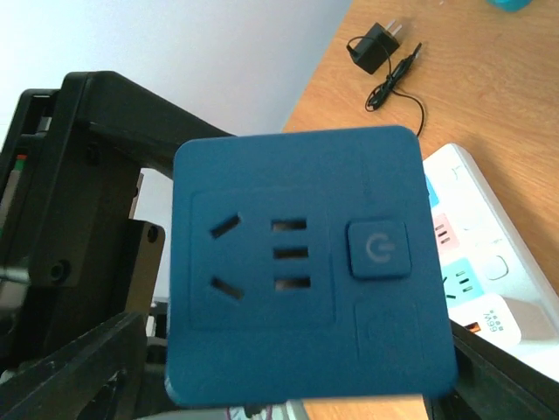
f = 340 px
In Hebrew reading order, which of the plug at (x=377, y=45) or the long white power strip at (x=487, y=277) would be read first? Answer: the long white power strip
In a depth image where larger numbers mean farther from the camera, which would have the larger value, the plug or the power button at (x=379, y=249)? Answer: the plug
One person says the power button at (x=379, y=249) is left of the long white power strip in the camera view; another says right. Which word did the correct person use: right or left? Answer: left
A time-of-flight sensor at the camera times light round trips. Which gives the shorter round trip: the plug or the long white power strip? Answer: the long white power strip
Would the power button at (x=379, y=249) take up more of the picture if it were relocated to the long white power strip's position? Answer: no
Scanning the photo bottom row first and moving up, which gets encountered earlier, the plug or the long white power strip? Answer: the long white power strip
